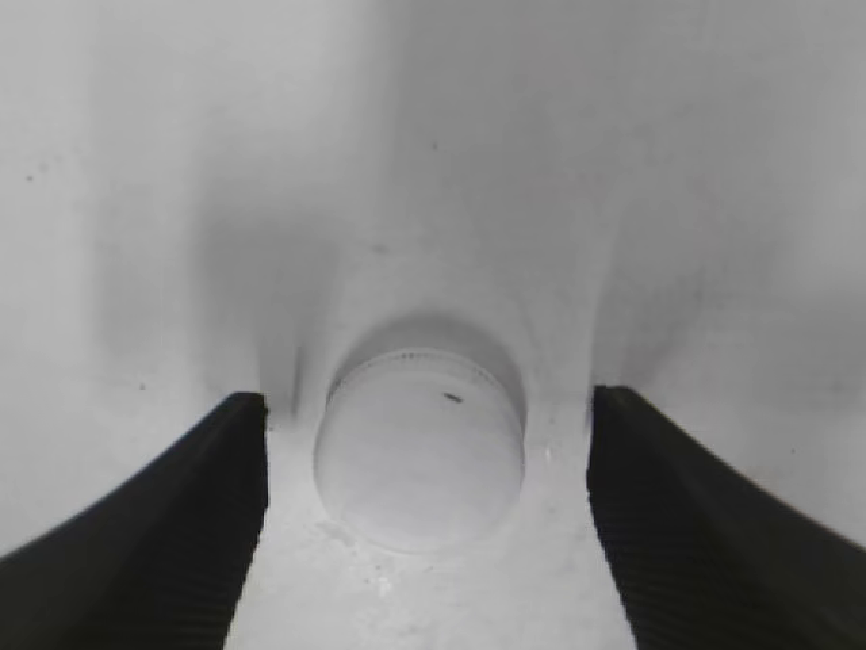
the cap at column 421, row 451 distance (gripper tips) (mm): 4
